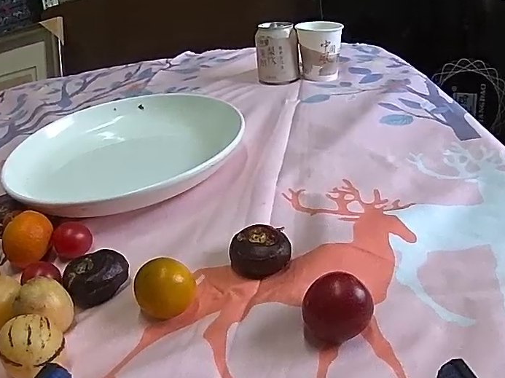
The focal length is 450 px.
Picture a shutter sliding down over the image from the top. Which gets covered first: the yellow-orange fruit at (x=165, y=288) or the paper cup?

the paper cup

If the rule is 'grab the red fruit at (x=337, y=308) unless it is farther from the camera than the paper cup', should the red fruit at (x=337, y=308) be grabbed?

yes

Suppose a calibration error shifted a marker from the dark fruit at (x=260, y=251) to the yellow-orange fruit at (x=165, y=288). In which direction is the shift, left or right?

left

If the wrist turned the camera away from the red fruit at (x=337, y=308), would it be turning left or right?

left

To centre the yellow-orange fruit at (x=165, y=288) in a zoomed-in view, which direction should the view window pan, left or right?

left

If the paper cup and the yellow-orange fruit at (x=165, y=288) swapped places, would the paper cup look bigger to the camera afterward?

yes

